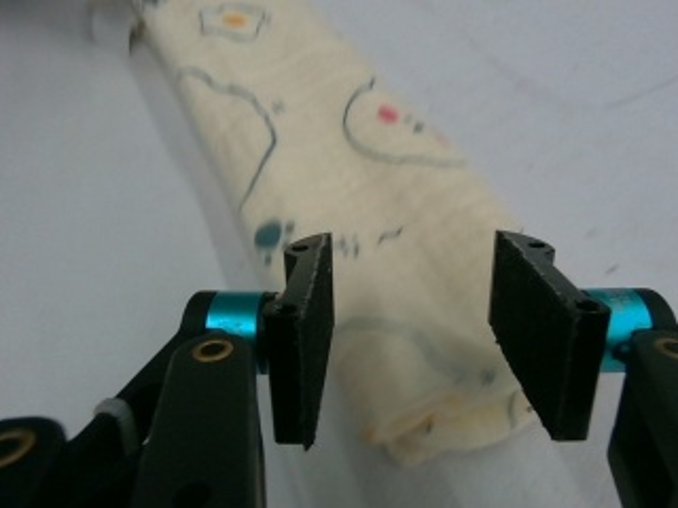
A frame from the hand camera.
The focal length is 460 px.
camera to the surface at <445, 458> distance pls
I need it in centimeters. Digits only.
11.3
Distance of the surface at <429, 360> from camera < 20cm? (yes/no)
yes
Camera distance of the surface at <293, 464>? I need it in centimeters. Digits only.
12.2
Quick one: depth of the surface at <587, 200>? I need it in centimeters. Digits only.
15.6
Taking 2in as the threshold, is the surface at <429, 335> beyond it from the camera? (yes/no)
yes
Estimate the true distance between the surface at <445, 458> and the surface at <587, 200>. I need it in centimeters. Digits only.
10.2
